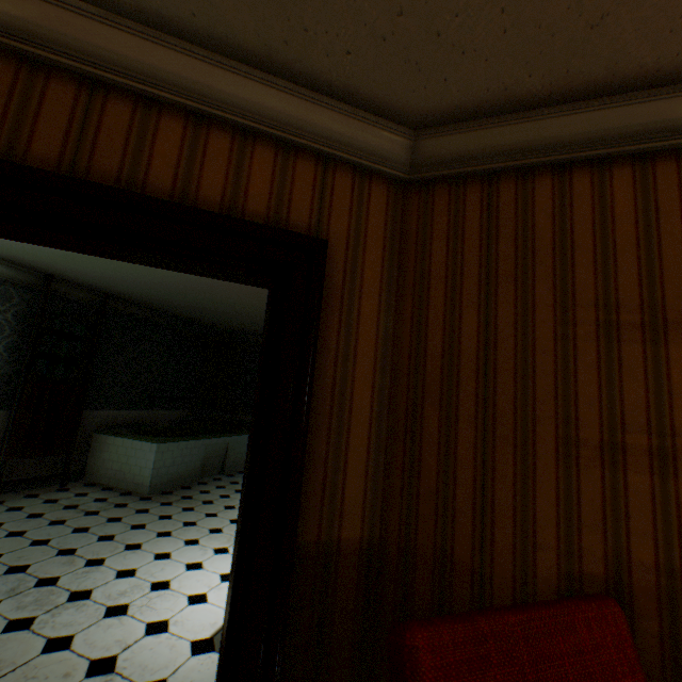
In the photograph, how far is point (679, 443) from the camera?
51.7 inches

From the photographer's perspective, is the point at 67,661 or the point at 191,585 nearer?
the point at 67,661

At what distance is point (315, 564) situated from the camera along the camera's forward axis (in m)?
1.48

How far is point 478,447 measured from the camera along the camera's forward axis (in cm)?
154

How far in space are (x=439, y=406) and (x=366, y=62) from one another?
1.58 m

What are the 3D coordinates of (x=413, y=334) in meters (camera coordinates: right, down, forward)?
(0.37, -0.04, 1.73)

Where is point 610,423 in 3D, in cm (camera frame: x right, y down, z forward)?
(110, 34, 140)

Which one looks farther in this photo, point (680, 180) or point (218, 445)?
point (218, 445)

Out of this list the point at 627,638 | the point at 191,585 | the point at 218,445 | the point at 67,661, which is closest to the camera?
the point at 627,638

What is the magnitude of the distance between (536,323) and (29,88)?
7.64 ft

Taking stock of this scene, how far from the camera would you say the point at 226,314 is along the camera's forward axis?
6777 mm

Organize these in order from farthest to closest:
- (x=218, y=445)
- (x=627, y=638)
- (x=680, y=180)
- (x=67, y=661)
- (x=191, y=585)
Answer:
(x=218, y=445) → (x=191, y=585) → (x=67, y=661) → (x=680, y=180) → (x=627, y=638)

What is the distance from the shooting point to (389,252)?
1.82m

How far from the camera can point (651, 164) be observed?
1.53 m

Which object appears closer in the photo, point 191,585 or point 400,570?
point 400,570

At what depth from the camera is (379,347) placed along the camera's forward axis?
1721mm

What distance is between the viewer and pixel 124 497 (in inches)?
204

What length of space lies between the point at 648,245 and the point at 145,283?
5694mm

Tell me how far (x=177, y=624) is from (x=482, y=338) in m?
2.97

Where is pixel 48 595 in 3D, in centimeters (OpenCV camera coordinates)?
(-234, 203, 272)

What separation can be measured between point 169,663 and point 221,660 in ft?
4.32

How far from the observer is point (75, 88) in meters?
1.41

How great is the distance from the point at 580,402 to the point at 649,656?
0.91 meters
